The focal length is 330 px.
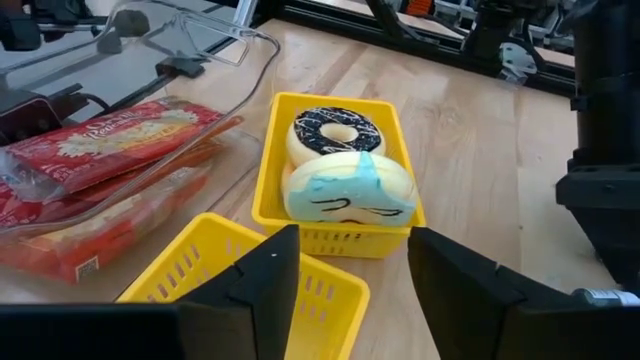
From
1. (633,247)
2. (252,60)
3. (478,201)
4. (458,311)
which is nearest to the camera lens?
(458,311)

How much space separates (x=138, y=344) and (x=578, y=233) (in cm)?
35.4

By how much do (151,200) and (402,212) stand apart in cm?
15.8

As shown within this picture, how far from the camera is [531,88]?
1.541ft

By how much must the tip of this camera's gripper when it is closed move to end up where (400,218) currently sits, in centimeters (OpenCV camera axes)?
(3.6, 0.3, 8.1)

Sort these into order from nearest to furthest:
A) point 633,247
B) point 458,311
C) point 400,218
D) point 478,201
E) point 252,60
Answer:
point 458,311
point 400,218
point 633,247
point 478,201
point 252,60

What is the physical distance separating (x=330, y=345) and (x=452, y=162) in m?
0.228

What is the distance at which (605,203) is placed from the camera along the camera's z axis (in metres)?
0.205

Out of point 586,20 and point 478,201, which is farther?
point 478,201

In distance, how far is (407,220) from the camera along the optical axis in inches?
7.66

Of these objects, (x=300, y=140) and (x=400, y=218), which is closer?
(x=400, y=218)

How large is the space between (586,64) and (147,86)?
1.398 feet

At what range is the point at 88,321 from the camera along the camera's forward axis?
35 millimetres

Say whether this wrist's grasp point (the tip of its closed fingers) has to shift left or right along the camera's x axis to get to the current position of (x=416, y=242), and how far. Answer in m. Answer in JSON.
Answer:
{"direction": "right", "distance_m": 0.018}

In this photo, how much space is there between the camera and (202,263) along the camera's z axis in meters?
0.203

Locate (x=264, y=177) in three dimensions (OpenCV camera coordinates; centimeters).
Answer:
(-3.9, -0.3, 22.0)

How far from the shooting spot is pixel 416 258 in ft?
0.320

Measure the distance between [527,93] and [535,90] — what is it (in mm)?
21

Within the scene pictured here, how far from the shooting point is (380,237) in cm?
21.2

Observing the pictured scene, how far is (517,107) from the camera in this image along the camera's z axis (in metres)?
0.428

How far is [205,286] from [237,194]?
219 millimetres

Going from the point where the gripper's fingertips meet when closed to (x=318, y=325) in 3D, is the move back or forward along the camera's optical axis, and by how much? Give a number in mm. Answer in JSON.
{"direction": "forward", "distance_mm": 94}

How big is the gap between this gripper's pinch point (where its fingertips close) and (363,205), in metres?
0.070

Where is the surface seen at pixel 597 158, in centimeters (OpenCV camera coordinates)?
(21.4, -1.8, 24.8)

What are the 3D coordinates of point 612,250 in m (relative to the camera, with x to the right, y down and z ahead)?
(0.223, 0.053, 0.244)

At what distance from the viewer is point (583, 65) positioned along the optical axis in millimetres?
243

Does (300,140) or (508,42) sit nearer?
(300,140)
